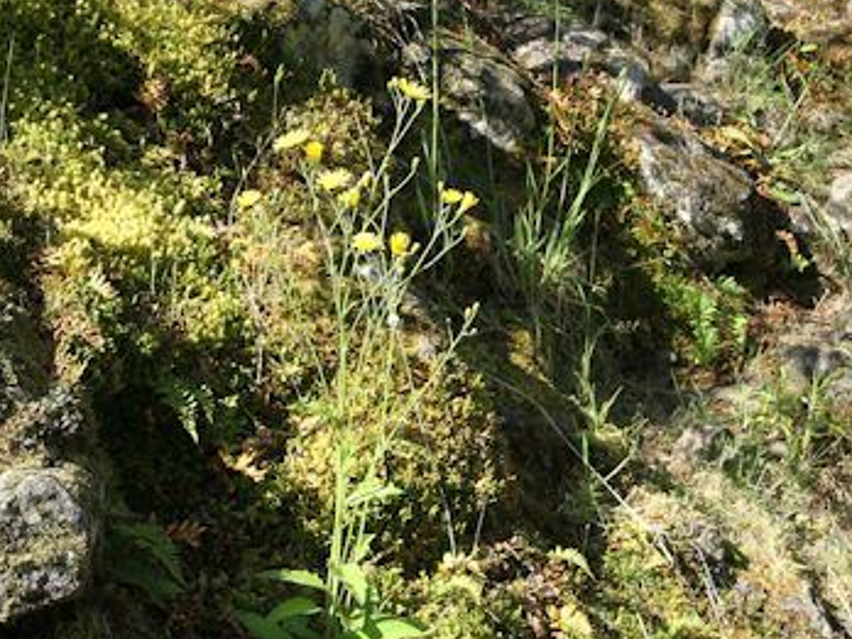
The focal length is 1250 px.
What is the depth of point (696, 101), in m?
7.41
